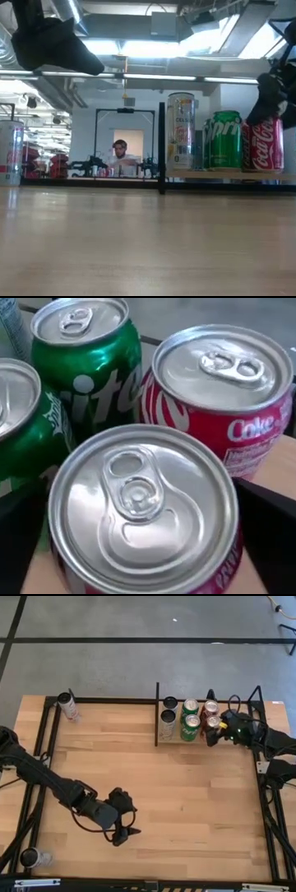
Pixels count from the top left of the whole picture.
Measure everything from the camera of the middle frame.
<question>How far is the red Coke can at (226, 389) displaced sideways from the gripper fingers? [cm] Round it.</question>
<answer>3 cm to the right</answer>
